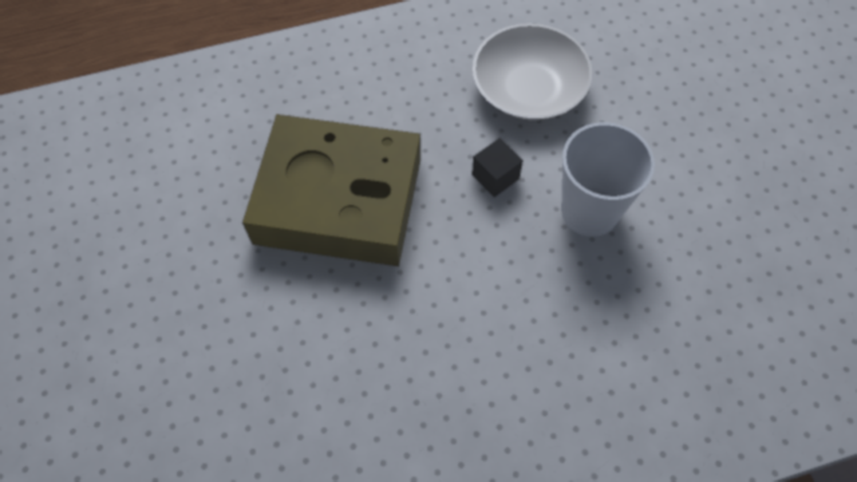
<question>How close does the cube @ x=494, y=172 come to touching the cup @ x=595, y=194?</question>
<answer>4.6cm</answer>
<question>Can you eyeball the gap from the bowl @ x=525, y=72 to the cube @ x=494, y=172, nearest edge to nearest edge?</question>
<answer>3.6cm</answer>
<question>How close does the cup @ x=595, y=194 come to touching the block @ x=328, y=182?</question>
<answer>14.7cm</answer>
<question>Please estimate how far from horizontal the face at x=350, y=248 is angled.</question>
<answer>90 deg</answer>
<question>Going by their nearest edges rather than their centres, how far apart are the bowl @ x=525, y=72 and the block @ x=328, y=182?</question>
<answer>8.9cm</answer>
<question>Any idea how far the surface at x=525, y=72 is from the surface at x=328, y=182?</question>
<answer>27.4cm</answer>
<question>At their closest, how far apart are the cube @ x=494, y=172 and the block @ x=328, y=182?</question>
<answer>5.6cm</answer>
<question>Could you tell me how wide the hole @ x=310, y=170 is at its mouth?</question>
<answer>4.9cm</answer>
